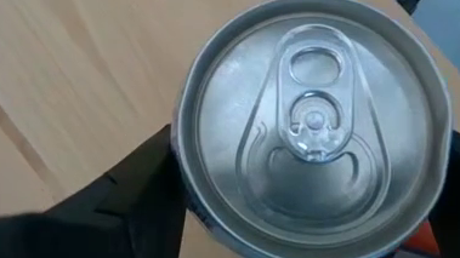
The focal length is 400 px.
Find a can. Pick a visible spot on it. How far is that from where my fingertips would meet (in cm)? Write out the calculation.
Where the fingertips would meet: pixel (299, 147), depth ~ 10.9 cm
Can: pixel (313, 122), depth ~ 8.1 cm
Forward = object depth - fingertip depth = 8.1 - 10.9 = -2.8 cm
Right of the fingertips ~ 0.0 cm
Down from the fingertips ~ -1.0 cm
Distance = sqrt(forward**2 + right**2 + down**2) = sqrt((-2.8)**2 + 0.0**2 + (-1.0)**2) = 3.0 cm
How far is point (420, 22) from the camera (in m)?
1.277
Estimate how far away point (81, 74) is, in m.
0.198
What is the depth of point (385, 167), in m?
0.082
